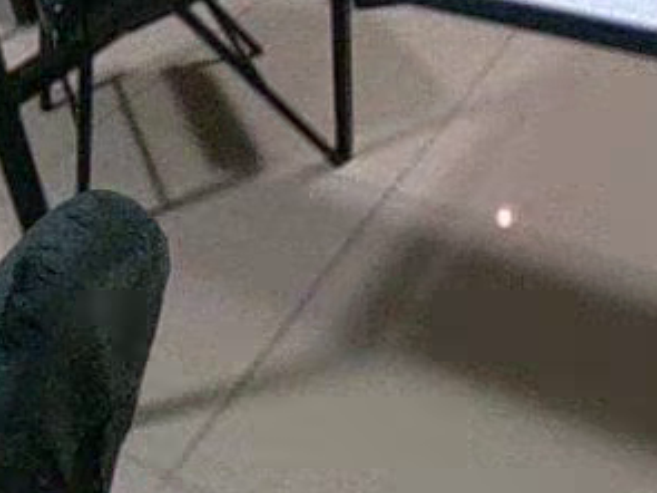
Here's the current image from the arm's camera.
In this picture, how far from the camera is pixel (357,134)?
Estimated at 1.372m.
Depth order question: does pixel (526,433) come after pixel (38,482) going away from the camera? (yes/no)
yes
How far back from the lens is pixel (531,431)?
Estimated at 0.974m.
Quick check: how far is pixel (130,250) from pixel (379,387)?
My estimate is 0.962m.
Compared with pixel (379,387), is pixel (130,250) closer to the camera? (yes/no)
yes
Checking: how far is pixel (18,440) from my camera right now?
Maybe 0.071m.
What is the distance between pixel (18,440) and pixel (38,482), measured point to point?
~0.005m
